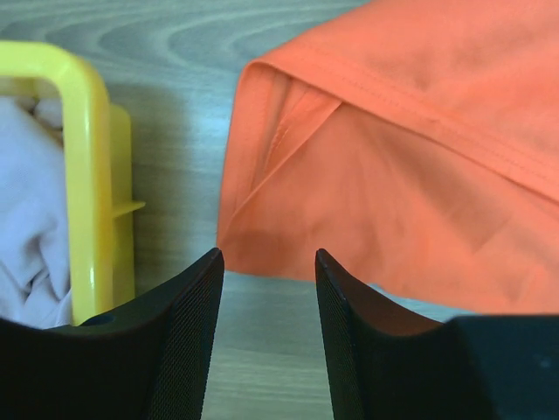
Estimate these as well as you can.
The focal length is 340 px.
Taken left-right from the claw, the yellow bin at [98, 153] is located 6.1 centimetres to the left.
Seen from the wrist camera, the orange cloth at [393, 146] is offset from the fingertips by 6.3 centimetres to the right.
To be level with the yellow bin, the gripper must still advance 1.6 centimetres.
